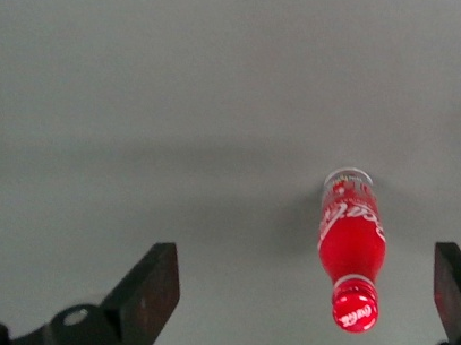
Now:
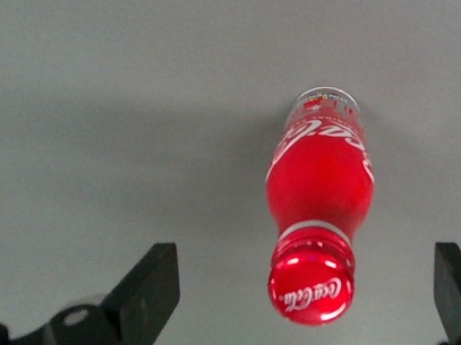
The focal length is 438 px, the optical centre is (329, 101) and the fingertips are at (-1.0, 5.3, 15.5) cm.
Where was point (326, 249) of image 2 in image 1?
[360, 290]
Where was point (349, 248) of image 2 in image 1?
[373, 287]
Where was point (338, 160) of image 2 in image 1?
[360, 232]
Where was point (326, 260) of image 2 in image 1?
[361, 296]
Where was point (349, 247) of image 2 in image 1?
[373, 287]
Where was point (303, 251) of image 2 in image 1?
[348, 293]
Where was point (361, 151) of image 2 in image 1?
[374, 221]
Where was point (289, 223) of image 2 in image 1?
[337, 277]
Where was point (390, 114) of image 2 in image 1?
[393, 179]
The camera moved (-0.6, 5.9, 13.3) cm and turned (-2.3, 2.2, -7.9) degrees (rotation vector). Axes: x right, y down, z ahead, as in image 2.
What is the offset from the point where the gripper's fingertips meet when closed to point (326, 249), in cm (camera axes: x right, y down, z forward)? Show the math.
Same point in image 1: (360, 290)
Lens distortion: small
With the camera's turn undone = (360, 290) rotated by (2.3, -2.2, 7.9) degrees = (318, 271)
Parallax in y = 271 - 249 = 22 px
Pixels from centre = 271 - 101 = 170 px
Depth = (focal length * move down - pixels from centre * move ahead) / parallax = (438 * 5.9 - 170 * 13.3) / 22 = (2584.2 - 2261) / 22 = 323.2 / 22 = 14.7 cm
Right of the camera = (x - centre x) * depth / focal length = (326 - 329) * 14.7 / 438 = -0.1 cm
Down from the camera = (y - centre y) * depth / focal length = (249 - 101) * 14.7 / 438 = 5.0 cm
From the fingertips = (right, down, depth) - fingertips = (-0.1, 5.0, 14.7) - (-1.0, 5.3, 15.5) = (0.9, -0.3, -0.8) cm
If I closed now, would that point be between the fingertips? yes
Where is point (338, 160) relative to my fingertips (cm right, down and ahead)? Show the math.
Same point in image 1: (360, 232)
Lens distortion: small
With the camera's turn undone = (360, 232) rotated by (2.3, -2.2, 7.9) degrees = (326, 215)
Parallax in y = 215 - 160 = 55 px
Pixels from centre = 215 - 101 = 114 px
Depth = (focal length * move down - pixels from centre * move ahead) / parallax = (438 * 5.9 - 114 * 13.3) / 55 = (2584.2 - 1516.2) / 55 = 1068 / 55 = 19.4 cm
Right of the camera = (x - centre x) * depth / focal length = (338 - 329) * 19.4 / 438 = 0.4 cm
Down from the camera = (y - centre y) * depth / focal length = (160 - 101) * 19.4 / 438 = 2.6 cm
From the fingertips = (right, down, depth) - fingertips = (0.4, 2.6, 19.4) - (-1.0, 5.3, 15.5) = (1.4, -2.7, 3.9) cm
If I closed now, would that point be between the fingertips? no
